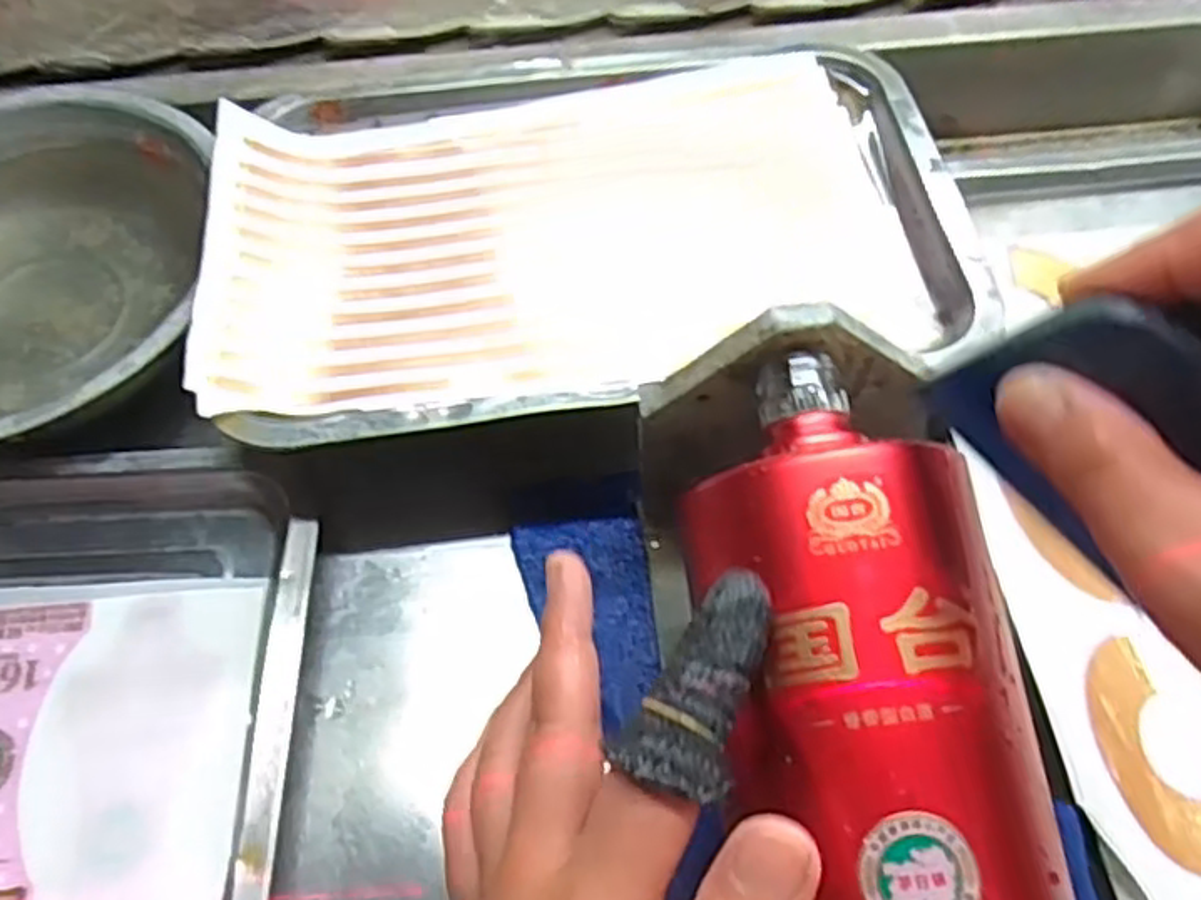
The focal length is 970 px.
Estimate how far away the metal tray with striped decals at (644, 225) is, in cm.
41.3
